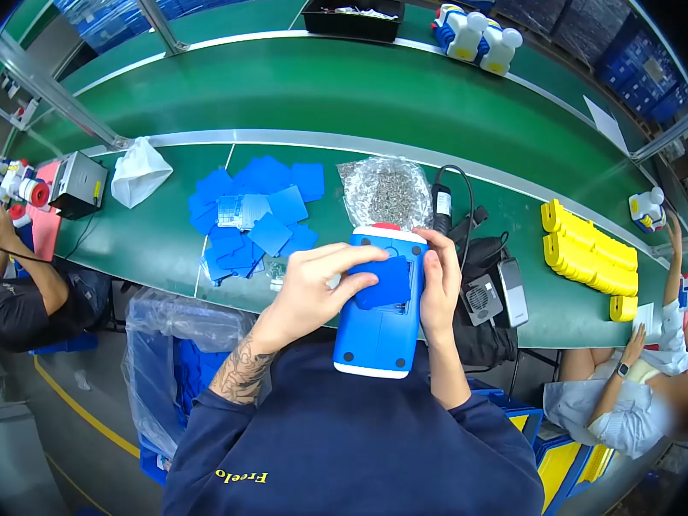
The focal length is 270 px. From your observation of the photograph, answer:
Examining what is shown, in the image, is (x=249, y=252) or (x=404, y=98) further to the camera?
(x=404, y=98)

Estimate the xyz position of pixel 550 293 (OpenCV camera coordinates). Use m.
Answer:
(0.471, 0.076, 0.464)

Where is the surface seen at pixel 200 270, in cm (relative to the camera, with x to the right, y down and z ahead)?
(-28.1, 2.3, 46.5)

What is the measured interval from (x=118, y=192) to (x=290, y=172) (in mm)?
425

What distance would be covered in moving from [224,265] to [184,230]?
13.0 cm

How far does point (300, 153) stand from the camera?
50.6 centimetres

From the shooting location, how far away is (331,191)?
1.627 ft

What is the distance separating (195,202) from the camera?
480mm

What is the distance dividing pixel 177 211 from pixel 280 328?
41.2 cm

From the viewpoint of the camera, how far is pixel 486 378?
1049 millimetres

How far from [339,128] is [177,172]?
1.551 ft

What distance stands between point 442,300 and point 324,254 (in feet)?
0.498

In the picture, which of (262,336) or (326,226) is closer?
(262,336)

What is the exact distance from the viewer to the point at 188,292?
46.1cm

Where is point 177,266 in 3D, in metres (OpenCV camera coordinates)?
(-0.340, 0.016, 0.467)

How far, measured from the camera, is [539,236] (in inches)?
19.54

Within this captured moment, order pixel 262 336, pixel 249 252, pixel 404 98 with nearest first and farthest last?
pixel 262 336 → pixel 249 252 → pixel 404 98

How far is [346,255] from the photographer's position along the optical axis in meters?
0.234

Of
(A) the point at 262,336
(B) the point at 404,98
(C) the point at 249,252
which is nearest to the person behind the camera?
(A) the point at 262,336

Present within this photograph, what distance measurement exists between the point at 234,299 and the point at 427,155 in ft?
1.525

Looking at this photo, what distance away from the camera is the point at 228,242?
46.2 cm

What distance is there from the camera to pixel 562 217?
0.442m

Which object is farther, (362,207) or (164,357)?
(164,357)
